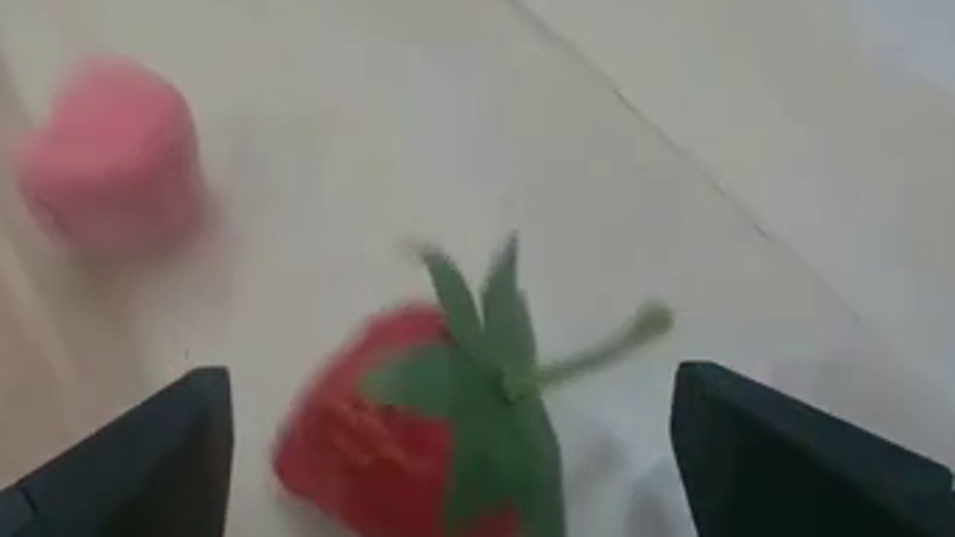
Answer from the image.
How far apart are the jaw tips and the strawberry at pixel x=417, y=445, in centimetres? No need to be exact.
1 centimetre.

